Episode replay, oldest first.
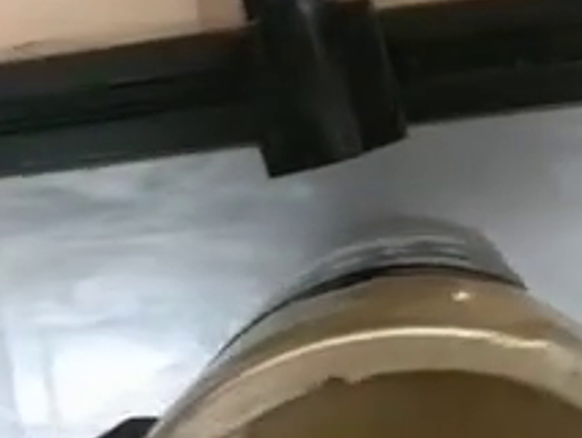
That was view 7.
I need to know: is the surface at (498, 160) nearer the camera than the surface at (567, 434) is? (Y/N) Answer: N
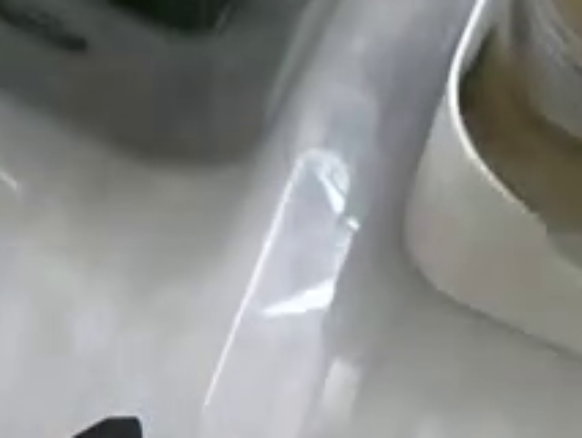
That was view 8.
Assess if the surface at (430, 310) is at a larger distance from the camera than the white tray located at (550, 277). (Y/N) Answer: Y
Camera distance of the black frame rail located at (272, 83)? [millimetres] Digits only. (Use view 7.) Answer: 149
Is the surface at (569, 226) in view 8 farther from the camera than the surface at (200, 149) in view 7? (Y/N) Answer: Y
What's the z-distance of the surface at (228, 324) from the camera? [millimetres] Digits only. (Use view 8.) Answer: 240
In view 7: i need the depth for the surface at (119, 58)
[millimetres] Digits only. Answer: 169
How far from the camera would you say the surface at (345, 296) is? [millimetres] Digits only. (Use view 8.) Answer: 245
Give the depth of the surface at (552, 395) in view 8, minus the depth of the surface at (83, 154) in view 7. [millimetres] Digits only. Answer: 66
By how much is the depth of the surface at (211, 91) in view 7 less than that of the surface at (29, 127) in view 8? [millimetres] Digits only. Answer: 88
